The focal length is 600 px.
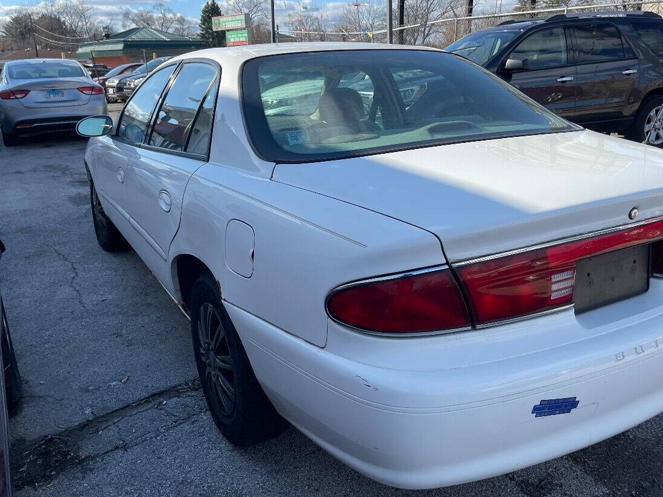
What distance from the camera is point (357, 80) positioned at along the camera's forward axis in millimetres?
2748

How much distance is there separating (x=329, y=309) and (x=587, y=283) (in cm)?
77

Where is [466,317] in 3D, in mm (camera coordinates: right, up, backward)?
(362, -185, -1615)

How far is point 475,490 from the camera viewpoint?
2256 millimetres

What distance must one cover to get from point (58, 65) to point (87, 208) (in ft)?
20.0

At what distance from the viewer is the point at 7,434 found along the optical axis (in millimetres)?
1754

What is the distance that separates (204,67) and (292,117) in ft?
2.51

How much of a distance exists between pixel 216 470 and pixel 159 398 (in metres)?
0.66

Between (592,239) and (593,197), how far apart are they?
0.12 meters

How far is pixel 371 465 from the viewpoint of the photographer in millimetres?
1705

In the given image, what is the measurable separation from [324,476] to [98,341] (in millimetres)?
1817

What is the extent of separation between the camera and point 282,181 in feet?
6.66

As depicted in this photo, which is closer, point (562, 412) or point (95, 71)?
point (562, 412)

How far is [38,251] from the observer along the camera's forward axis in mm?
5165

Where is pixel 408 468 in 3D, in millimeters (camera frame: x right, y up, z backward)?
(207, -594, -1628)

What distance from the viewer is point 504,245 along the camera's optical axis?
1610mm

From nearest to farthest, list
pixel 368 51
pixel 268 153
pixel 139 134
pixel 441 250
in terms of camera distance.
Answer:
pixel 441 250 < pixel 268 153 < pixel 368 51 < pixel 139 134

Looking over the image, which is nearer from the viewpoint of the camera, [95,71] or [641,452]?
[641,452]

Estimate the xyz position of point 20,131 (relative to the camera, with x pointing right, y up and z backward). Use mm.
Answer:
(-5351, 2022, -10410)

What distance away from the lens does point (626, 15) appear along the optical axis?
7.91m

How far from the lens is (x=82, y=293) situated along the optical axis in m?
4.24

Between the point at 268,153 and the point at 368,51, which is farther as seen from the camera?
the point at 368,51

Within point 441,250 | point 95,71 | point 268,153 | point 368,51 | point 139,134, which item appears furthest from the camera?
point 95,71
